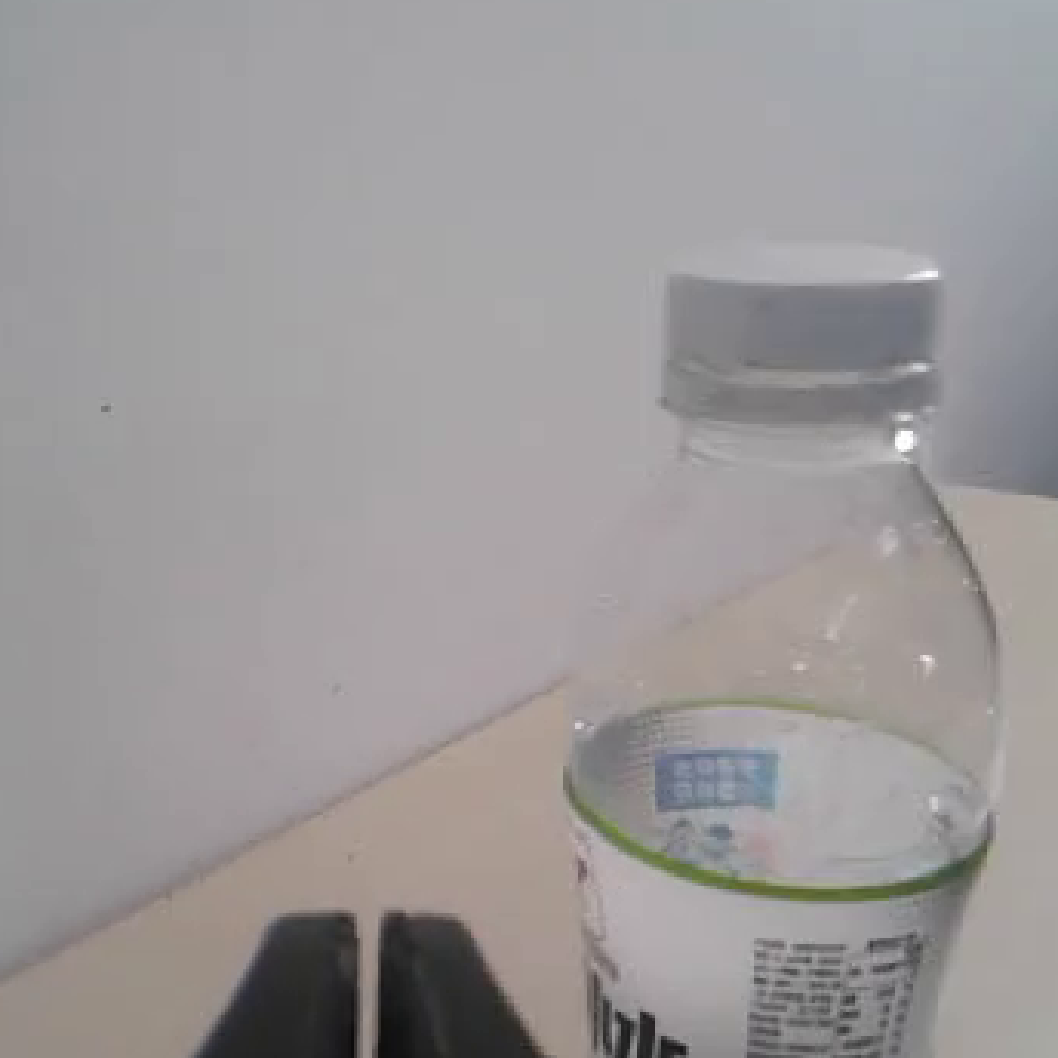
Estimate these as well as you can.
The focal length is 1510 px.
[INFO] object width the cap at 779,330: 4 centimetres
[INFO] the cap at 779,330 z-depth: 22 centimetres
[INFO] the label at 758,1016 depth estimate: 24 centimetres
